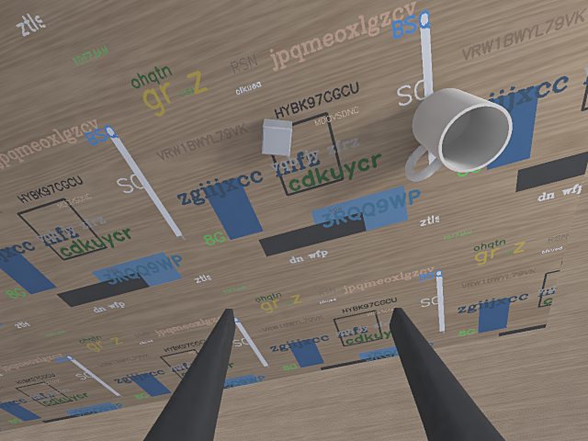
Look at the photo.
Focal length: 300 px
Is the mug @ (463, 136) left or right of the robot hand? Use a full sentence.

Relative to the end effector, the mug @ (463, 136) falls on the right.

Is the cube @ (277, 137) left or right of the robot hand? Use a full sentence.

With the gripper as reference, the cube @ (277, 137) sits to the left.

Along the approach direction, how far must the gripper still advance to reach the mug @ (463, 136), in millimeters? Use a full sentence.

Depth-wise, along the approach, the mug @ (463, 136) lies in front of the fingers by 257 mm.

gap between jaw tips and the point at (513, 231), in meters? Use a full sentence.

The distance separating the point at (513, 231) from the fingertips is 0.449 m.

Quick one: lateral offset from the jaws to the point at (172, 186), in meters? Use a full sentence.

Seen from the wrist camera, the point at (172, 186) is offset from the fingertips by 0.170 m to the left.

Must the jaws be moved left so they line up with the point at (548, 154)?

no

